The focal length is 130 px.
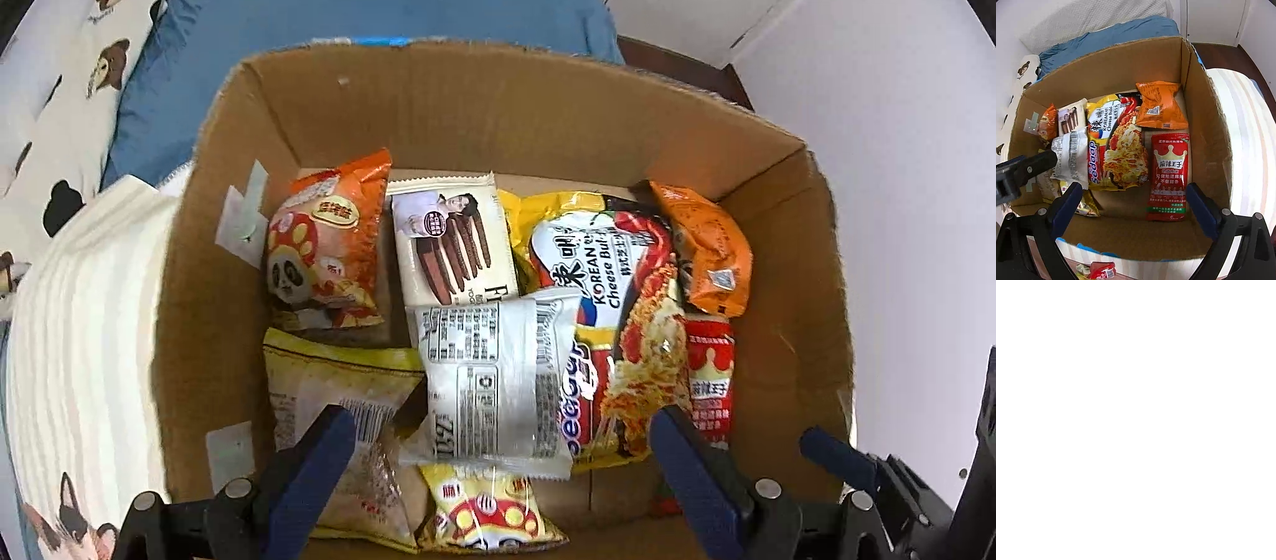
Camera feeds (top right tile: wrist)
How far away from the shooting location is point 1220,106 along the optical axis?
0.325 ft

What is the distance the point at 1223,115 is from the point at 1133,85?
0.174 meters

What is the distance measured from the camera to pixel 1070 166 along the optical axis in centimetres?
17.2

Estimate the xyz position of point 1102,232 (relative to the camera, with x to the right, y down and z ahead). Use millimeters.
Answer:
(-43, 119, 137)

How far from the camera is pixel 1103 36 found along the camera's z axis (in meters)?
0.844

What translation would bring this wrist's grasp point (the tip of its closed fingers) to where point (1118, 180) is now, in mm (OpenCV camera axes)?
(-22, 15, 50)

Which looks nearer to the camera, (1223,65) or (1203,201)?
(1203,201)

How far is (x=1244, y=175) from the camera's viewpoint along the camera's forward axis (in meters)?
0.154

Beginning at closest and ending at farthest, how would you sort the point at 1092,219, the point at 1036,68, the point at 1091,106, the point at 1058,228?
the point at 1058,228 < the point at 1092,219 < the point at 1091,106 < the point at 1036,68

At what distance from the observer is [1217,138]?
0.107 m

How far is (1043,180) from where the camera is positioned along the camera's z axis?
0.199 m

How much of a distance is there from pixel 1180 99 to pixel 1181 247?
0.209 m

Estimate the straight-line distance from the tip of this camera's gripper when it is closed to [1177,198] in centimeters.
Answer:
8.5

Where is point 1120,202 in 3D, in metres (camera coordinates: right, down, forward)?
(-0.026, 0.102, 0.200)

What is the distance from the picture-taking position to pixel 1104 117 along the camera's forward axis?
0.210 meters

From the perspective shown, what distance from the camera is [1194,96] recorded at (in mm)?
153

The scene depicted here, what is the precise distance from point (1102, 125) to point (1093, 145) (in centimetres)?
3.5

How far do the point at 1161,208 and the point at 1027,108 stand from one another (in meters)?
0.329

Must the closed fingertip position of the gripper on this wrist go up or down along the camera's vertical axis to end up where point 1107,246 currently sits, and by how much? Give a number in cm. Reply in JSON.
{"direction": "down", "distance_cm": 6.8}

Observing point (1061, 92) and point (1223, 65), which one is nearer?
point (1061, 92)

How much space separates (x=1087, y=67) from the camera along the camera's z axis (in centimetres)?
17.8

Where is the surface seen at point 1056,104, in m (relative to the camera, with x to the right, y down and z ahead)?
(-0.187, -0.085, 0.265)

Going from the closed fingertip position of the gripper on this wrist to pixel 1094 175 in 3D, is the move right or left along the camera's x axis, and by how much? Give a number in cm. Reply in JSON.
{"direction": "left", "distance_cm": 6.1}

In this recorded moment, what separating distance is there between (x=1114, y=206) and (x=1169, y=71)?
239 mm

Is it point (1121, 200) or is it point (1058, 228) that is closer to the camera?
point (1058, 228)

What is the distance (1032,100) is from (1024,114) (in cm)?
3.8

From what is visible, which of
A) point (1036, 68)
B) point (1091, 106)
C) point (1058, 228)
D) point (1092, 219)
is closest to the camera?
point (1058, 228)
